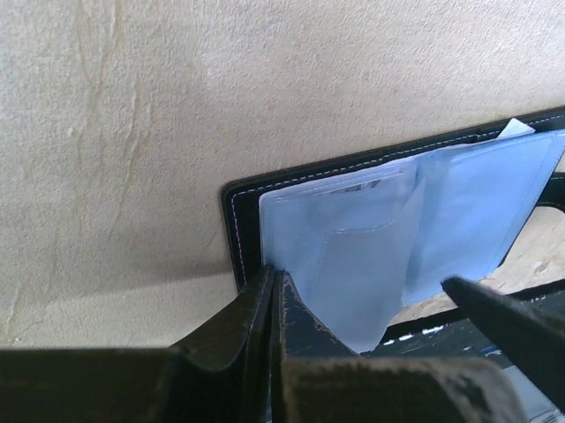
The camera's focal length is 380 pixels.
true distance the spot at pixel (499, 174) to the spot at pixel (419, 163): 4.4 centimetres.
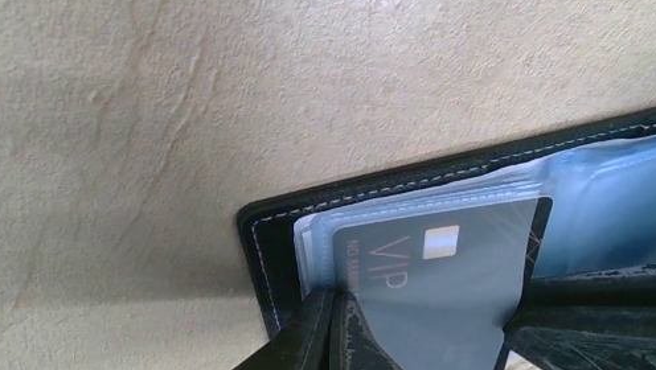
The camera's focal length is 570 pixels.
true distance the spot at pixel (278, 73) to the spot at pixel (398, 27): 2.3 centimetres.
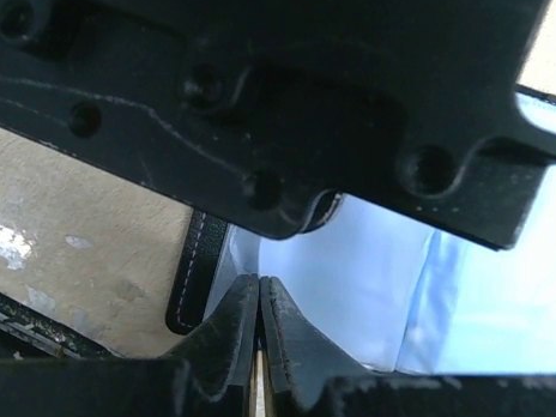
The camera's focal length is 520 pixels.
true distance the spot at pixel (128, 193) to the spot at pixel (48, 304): 4.1 centimetres.
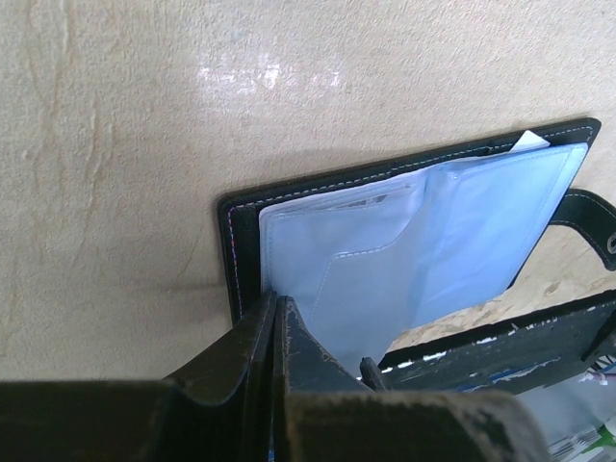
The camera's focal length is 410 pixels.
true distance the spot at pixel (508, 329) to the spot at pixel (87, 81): 29.5 centimetres.
